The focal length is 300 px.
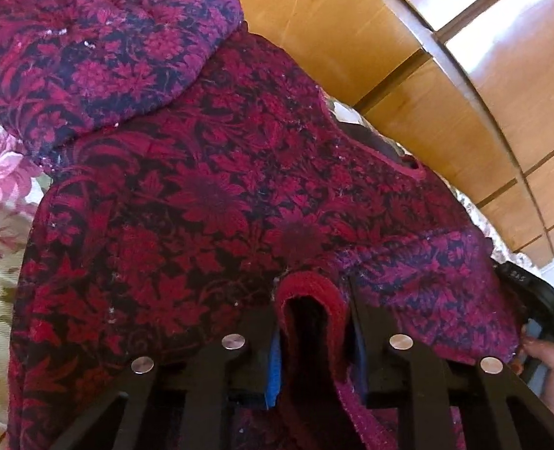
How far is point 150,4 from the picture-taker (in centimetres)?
12.5

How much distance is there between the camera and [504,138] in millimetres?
403

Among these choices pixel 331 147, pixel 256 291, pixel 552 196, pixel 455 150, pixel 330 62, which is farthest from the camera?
pixel 552 196

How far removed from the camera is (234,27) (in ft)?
0.55

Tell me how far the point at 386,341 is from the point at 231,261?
5.5 cm

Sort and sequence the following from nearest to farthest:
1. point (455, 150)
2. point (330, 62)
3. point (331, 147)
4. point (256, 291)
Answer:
point (256, 291)
point (331, 147)
point (330, 62)
point (455, 150)

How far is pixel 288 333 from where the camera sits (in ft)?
0.29

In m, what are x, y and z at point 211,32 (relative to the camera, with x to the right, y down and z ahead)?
(-0.039, -0.102, 0.135)

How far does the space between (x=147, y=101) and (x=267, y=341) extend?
0.09 m

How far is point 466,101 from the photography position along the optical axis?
35.5 centimetres

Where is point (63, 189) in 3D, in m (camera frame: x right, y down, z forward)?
(-0.062, -0.009, 0.070)

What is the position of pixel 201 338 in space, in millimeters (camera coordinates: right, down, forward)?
(-22, 33, 81)

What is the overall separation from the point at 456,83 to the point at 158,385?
1.492 feet

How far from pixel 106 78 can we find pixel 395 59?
1.144 ft

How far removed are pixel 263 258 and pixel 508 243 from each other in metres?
0.90

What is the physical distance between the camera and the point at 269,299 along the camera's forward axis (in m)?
0.10

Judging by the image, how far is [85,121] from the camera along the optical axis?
0.255 ft

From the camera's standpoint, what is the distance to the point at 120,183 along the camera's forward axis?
0.08m

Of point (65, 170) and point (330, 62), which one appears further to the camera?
point (330, 62)

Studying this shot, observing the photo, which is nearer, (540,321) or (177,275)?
(177,275)

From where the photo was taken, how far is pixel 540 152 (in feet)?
1.37

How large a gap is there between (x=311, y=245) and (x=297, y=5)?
28.7cm

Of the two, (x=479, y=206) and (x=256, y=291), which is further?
(x=479, y=206)
